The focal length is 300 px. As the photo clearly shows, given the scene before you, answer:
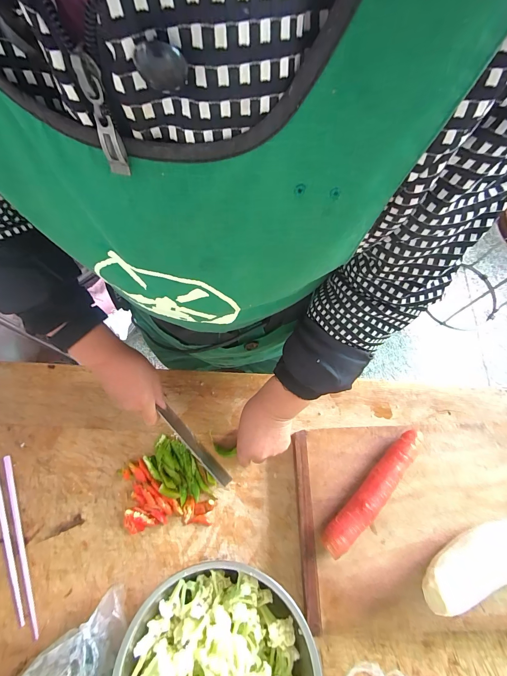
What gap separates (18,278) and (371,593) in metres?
0.555

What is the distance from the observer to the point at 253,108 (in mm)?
111

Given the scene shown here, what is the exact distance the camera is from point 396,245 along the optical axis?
224 mm

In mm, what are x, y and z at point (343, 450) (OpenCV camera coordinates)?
(131, 165, 434)

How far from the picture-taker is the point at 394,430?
444 mm

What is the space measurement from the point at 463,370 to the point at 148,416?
150.8 centimetres

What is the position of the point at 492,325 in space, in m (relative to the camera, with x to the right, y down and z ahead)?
(1.130, -0.059, 1.401)

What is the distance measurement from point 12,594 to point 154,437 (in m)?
0.268

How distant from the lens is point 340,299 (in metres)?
0.303

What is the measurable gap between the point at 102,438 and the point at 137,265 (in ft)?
1.268

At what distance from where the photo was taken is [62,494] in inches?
17.61

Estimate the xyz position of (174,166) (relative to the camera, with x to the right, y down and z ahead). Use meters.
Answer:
(-0.034, -0.074, 0.128)

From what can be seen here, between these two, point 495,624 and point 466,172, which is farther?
point 495,624

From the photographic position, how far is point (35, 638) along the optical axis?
390 millimetres

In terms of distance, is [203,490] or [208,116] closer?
[208,116]

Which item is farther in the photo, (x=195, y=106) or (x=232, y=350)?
(x=232, y=350)

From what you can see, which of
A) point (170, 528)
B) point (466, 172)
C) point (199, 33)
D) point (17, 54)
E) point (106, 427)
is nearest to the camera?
point (199, 33)

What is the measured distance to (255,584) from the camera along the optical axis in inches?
14.45

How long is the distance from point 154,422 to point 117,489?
143mm

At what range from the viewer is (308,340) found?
0.330 meters

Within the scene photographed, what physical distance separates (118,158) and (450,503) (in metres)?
0.532

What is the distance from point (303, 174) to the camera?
135mm

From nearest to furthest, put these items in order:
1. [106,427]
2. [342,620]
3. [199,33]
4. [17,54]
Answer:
[199,33], [17,54], [342,620], [106,427]
